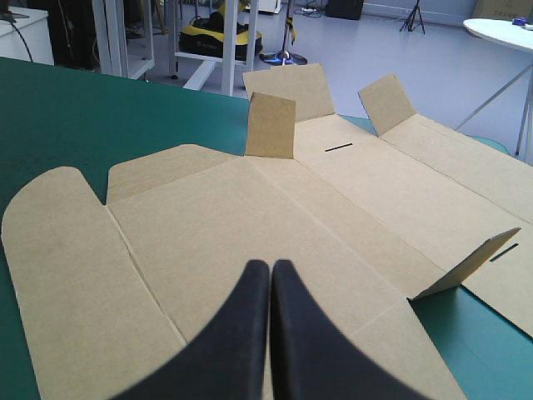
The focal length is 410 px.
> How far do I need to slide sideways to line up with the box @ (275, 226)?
The sideways correction needed to align the end effector with the box @ (275, 226) is 0.9 cm right.
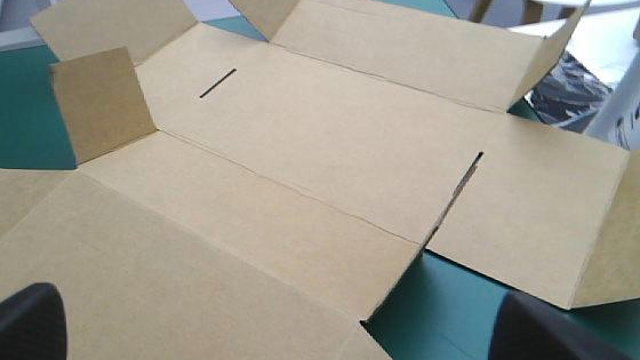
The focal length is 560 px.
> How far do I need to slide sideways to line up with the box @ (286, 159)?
The sideways correction needed to align the end effector with the box @ (286, 159) is 1.0 cm right.
